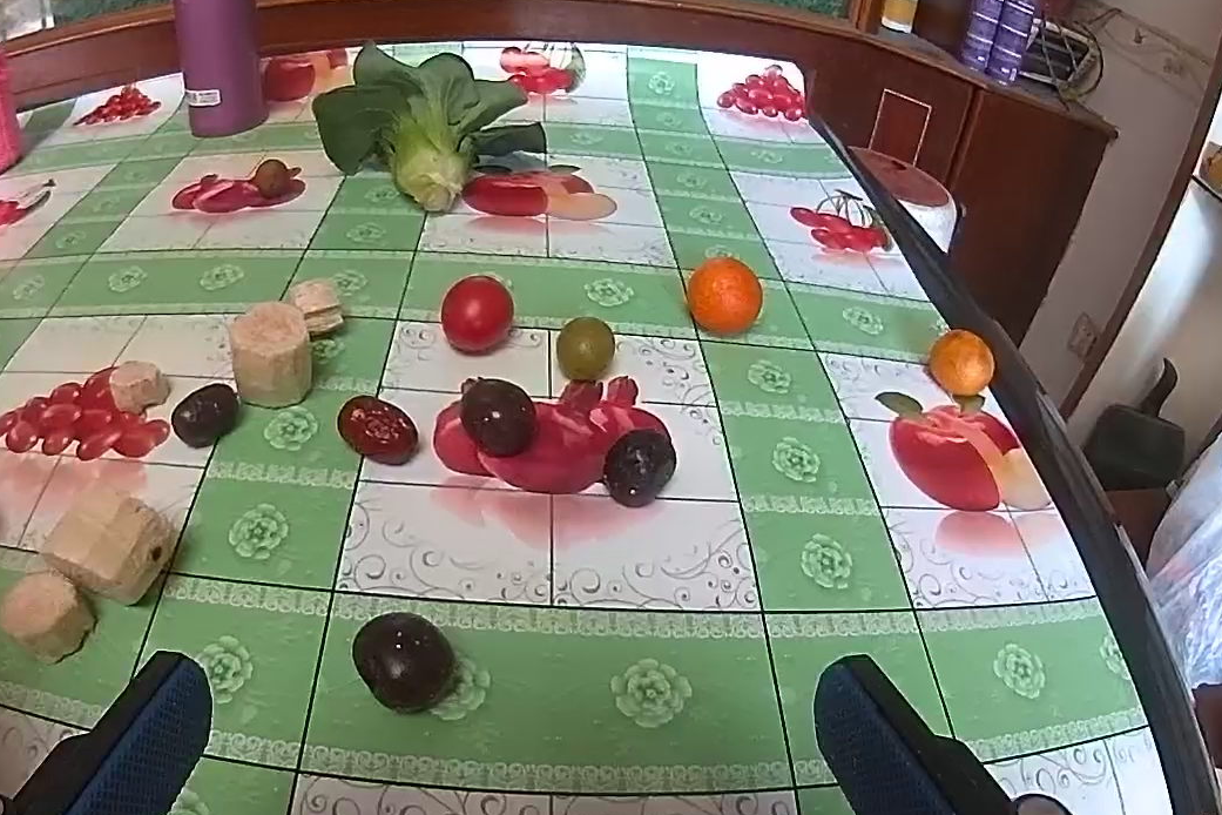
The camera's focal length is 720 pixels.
If a sonar at the camera pinged, whose echo would come back first, the dark plum or the green fruit @ (x=586, y=348)?
the dark plum
In the OpenGL convention, where the camera looks down the negative z axis, which object has the more negative z value, the dark plum or the red tomato @ (x=477, y=312)?
the red tomato
To set a cup down as far from the dark plum as possible, which side of the image should it go on, right or left?
right
